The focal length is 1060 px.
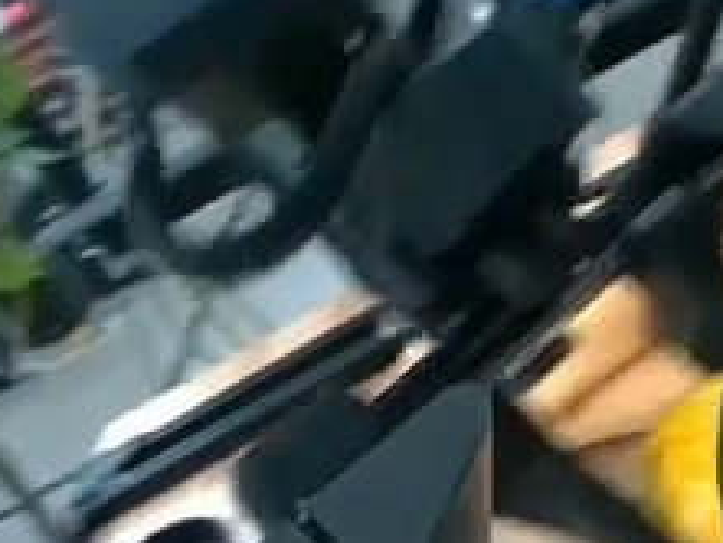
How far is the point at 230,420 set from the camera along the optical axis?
3.021 ft

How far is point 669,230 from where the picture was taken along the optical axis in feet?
0.933

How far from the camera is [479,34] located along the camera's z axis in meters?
0.259

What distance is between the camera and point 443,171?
26.4 centimetres

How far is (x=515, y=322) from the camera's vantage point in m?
0.295

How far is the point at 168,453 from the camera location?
93.4 cm

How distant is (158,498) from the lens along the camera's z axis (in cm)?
90.1

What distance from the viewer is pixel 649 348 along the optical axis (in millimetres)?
620
